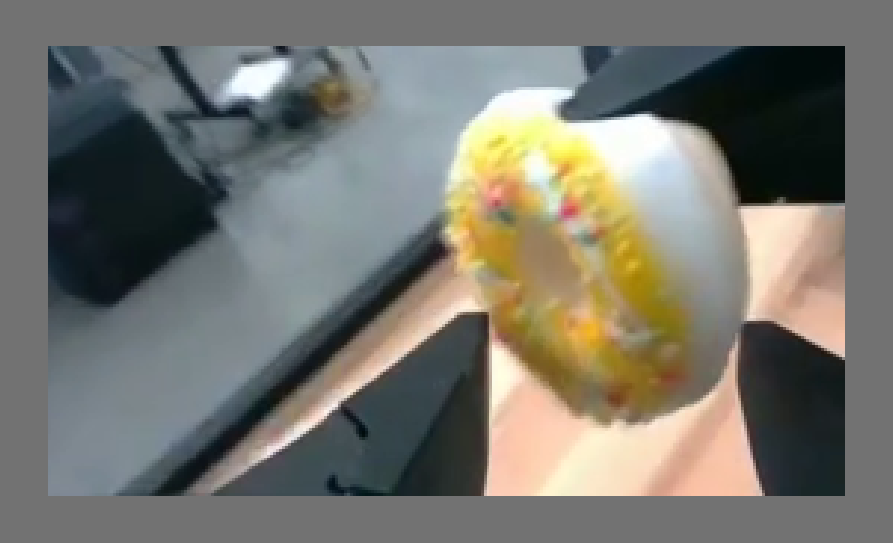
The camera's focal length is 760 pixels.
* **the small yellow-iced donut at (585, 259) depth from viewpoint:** 8.9 centimeters
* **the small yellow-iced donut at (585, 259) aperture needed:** 4.1 centimeters
